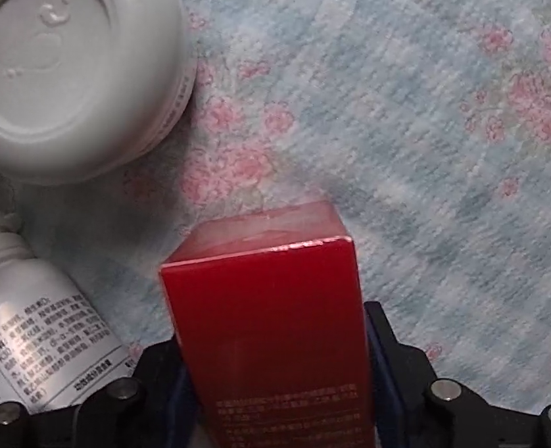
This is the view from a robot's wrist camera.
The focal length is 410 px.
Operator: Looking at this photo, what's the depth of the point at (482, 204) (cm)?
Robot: 12.3 cm
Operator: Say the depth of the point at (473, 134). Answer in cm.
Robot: 11.7 cm
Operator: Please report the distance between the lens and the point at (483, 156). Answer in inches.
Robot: 4.7 in
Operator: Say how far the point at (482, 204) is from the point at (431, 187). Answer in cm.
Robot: 2.1 cm
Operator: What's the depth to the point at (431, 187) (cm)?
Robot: 12.2 cm
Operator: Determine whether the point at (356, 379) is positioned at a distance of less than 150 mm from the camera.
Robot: yes
